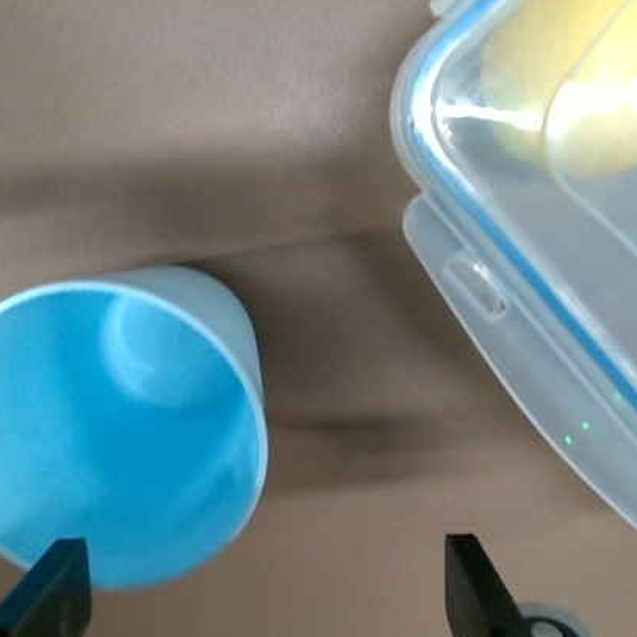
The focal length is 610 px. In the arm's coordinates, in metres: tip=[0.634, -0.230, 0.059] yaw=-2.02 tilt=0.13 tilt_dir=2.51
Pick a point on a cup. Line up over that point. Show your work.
Cup: pixel (97, 403)
Where the gripper would land: (282, 437)
Offset right in the picture: about -0.063 m
Offset up in the picture: about 0.022 m
Picture right, in the arm's axes = (cos(yaw), sin(yaw)) = (cos(-2.02), sin(-2.02)) = (-0.434, -0.901)
Picture up, in the arm's axes = (-sin(yaw), cos(yaw)) = (0.901, -0.434)
Move = offset right * picture right + offset up * picture up = -0.063 * (-0.434, -0.901) + 0.022 * (0.901, -0.434) = (0.047, 0.047) m
Target = tip + move = (0.634, -0.230) + (0.047, 0.047) = (0.681, -0.183) m
Length of the move = sqrt(0.047^2 + 0.047^2) = 0.066 m
Lined up before the move (within 0.02 m)? 0.066 >= 0.02, so no
